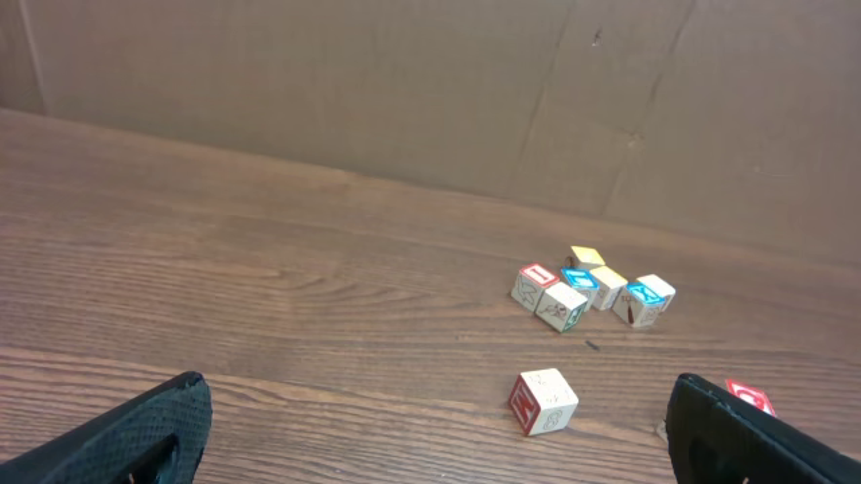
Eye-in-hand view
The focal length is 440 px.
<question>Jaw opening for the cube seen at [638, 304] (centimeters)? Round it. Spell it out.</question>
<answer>Four centimetres.</answer>
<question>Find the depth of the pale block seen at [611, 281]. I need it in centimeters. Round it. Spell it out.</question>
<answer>Forty-three centimetres.</answer>
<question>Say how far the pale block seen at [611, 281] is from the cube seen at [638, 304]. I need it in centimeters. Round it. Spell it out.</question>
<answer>Three centimetres.</answer>
